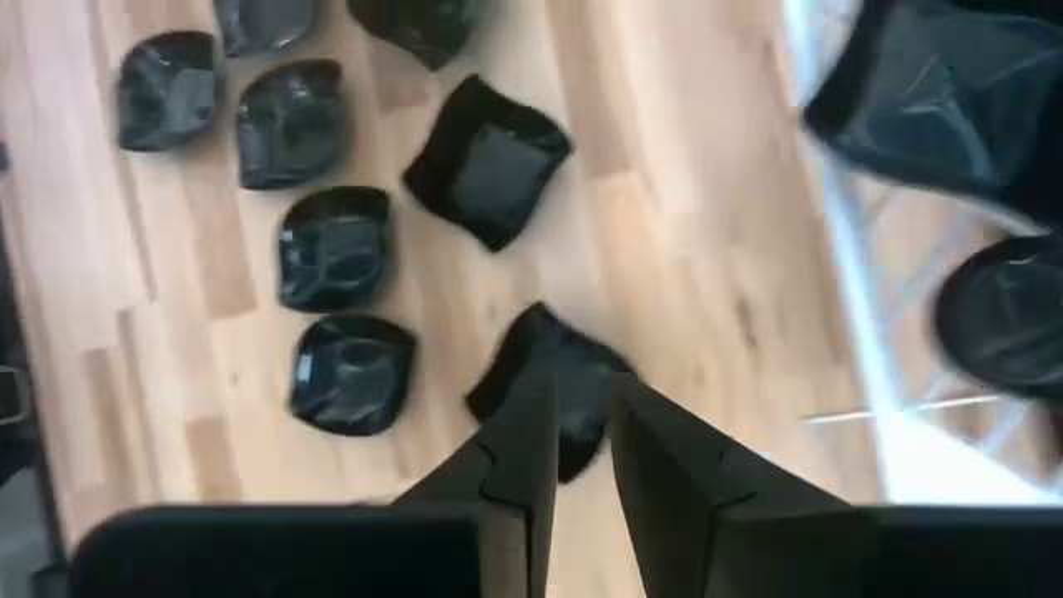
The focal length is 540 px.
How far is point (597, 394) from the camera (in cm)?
34.6
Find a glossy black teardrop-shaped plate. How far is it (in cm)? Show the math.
Position in the image: (356, 349)
Opposite edges: (342, 435), (361, 317)
Size in pixels = √((361 - 342)² + (435 - 317)²) = 120 px
Physical size ≈ 8.4 cm
Depth = focal length × physical size / size in pixels = 540 × 8.4 / 120 = 37.8 cm
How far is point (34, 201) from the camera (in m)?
0.46
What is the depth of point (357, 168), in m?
0.39
